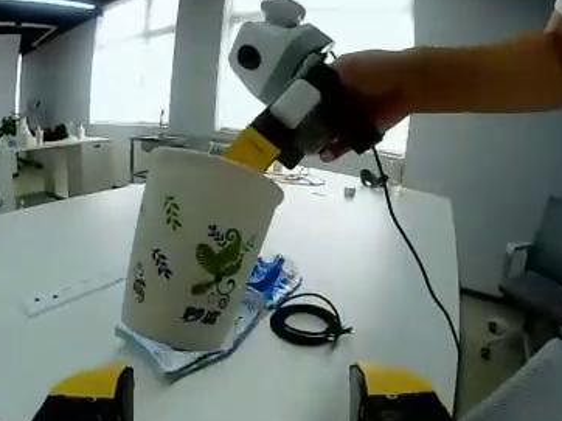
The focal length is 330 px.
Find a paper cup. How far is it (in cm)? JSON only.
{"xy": [207, 208], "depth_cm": 12.9}
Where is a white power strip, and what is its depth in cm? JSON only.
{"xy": [38, 302], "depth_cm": 45.6}
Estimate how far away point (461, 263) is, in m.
2.043
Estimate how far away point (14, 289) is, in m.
0.477
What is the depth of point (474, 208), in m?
1.920
